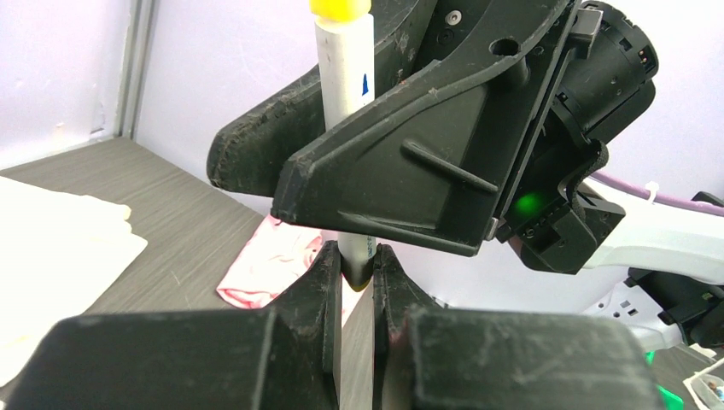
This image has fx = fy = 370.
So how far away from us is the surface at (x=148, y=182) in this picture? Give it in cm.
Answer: Depth: 67.3 centimeters.
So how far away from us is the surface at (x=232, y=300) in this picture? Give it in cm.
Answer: Depth: 54.3 centimeters.
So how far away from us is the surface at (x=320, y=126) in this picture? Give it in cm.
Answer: Depth: 10.0 centimeters.
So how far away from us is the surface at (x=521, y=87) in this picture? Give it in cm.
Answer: Depth: 11.8 centimeters.
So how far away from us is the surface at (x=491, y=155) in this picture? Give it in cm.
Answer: Depth: 12.0 centimeters.
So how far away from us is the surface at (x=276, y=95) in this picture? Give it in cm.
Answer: Depth: 9.3 centimeters.
